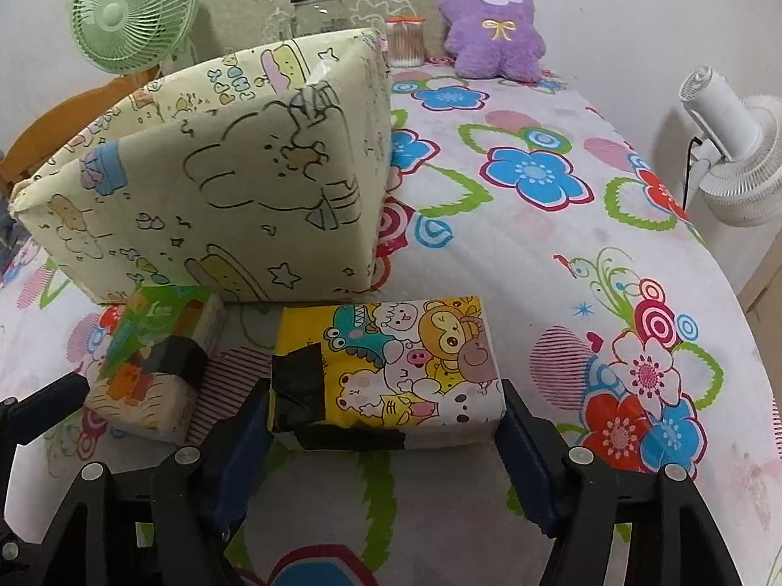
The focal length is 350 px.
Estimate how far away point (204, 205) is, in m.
0.115
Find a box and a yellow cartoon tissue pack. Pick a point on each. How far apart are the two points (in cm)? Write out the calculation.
Box: at (168, 329), depth: about 13.3 cm
Yellow cartoon tissue pack: at (387, 375), depth: about 10.7 cm
Gap across the image: about 9.5 cm
Depth gap = 13.3 - 10.7 = 2.6 cm
Total distance = sqrt(gap across the image^2 + depth gap^2) = sqrt(9.5^2 + 2.6^2) = 9.8 cm
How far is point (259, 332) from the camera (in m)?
0.156
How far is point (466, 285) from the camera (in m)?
0.161
